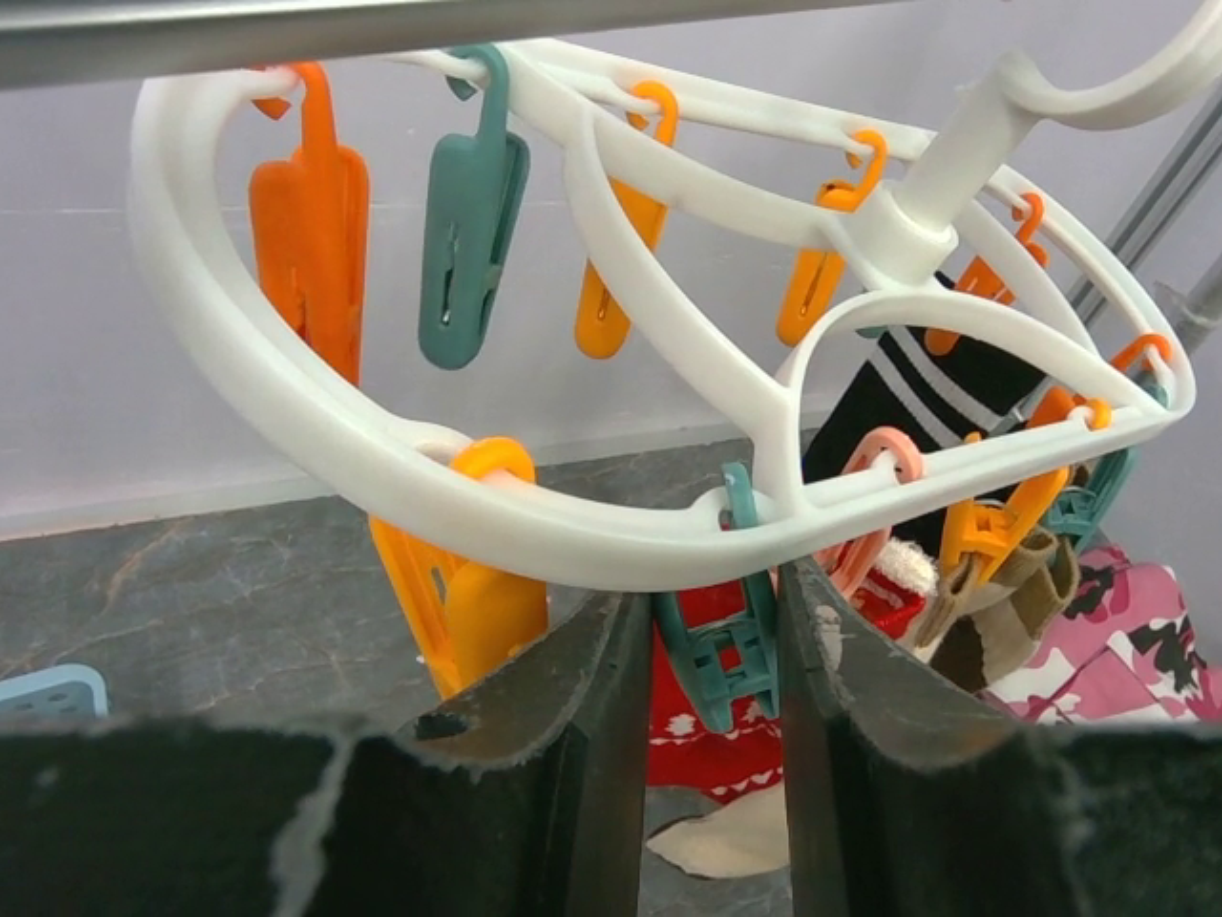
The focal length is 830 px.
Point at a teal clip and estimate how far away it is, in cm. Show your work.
Location: (480, 163)
Opposite edges: (426, 200), (516, 213)
Apparent size = sqrt((516 - 426)**2 + (213 - 200)**2) = 91 px
True size ~ 2.0 cm
Depth = focal length * true size / apparent size = 830 * 2.0 / 91 = 18.2 cm
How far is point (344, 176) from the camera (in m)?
0.145
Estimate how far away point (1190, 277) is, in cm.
73.9
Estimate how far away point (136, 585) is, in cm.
55.3
